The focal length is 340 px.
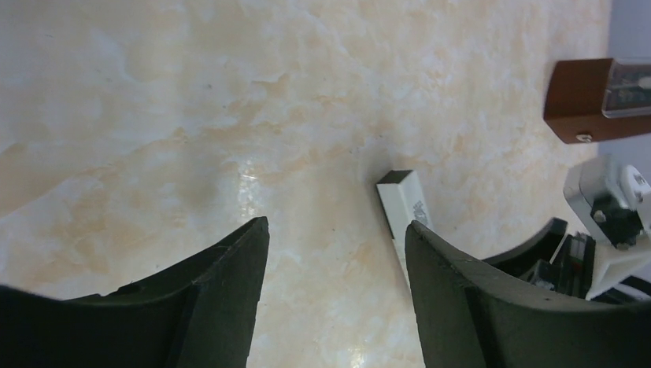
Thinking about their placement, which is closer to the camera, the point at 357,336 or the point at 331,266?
the point at 331,266

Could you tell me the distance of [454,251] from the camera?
0.340 feet

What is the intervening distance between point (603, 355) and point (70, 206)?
0.210 m

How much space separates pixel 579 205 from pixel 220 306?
19.3 cm

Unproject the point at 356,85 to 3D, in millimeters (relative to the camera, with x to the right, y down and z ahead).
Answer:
(25, -78, 270)

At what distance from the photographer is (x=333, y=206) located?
26.7cm

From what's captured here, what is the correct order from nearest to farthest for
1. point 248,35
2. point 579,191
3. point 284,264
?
point 579,191 → point 248,35 → point 284,264

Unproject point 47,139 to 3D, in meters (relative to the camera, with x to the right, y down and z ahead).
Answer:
(-0.134, -0.021, 0.165)

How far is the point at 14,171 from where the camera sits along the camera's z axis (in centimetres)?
16.0

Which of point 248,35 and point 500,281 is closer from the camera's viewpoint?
point 500,281

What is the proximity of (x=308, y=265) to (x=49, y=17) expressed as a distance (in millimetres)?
206

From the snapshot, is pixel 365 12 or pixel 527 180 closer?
pixel 365 12

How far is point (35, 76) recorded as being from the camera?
161 millimetres

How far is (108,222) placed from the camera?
7.18 inches

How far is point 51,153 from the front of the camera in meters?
0.167

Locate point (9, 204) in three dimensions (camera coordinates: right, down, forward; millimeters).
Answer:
(-147, 10, 160)

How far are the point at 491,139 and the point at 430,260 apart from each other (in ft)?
1.094

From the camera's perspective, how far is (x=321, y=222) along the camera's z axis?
0.262 metres

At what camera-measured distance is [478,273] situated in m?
0.087

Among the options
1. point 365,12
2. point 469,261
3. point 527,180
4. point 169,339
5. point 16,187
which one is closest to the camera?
point 169,339

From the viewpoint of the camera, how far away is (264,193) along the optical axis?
9.16 inches

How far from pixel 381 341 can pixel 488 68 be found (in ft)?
1.023

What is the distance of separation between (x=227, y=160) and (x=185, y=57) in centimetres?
6.4
